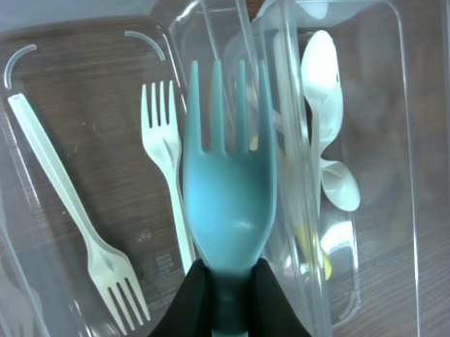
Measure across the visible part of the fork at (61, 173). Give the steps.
Real span ≈ 15.3 cm
Edge pixels: (21, 93), (122, 294)
Span in the image = √((122 - 21)² + (294 - 93)²) = 225 px
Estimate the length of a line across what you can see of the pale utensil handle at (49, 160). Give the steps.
Real span ≈ 10.7 cm
Edge pixels: (14, 95), (94, 242)
Span in the image = √((94 - 14)² + (242 - 95)²) = 167 px
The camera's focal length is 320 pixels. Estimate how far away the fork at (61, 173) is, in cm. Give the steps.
Depth = focal length · real span / span in the image = 320 · 15.3 / 225 = 21.8 cm
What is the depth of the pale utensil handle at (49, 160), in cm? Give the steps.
Depth = focal length · real span / span in the image = 320 · 10.7 / 167 = 20.5 cm
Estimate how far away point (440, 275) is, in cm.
39.8
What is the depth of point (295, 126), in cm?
25.4
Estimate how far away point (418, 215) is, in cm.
36.6
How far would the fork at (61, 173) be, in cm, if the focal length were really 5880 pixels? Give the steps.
Depth = focal length · real span / span in the image = 5880 · 15.3 / 225 = 399.8 cm
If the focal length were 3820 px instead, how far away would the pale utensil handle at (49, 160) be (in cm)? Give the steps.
Depth = focal length · real span / span in the image = 3820 · 10.7 / 167 = 244.8 cm
